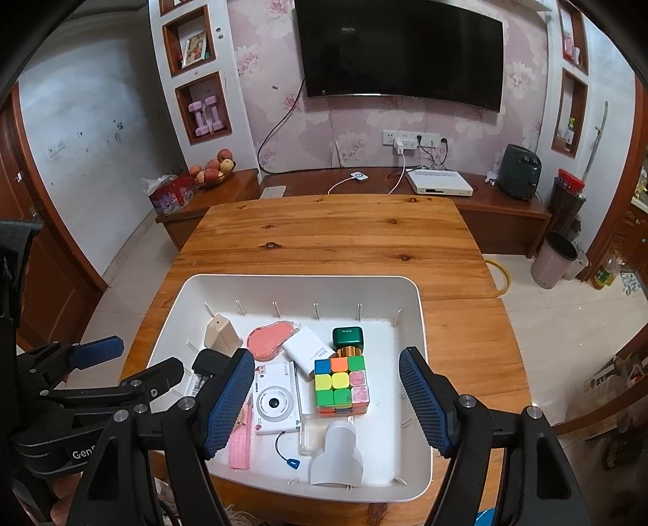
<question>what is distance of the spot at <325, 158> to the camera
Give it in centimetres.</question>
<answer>Approximately 134 cm.</answer>
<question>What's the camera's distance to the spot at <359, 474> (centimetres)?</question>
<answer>Approximately 21 cm.</answer>
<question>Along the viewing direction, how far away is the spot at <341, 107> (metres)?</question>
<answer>Approximately 1.09 m.</answer>
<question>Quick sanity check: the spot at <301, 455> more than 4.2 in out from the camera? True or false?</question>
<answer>True.</answer>
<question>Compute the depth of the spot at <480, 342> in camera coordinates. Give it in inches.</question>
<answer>Approximately 12 in.</answer>
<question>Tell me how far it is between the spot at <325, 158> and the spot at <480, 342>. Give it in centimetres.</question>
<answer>Approximately 134 cm.</answer>
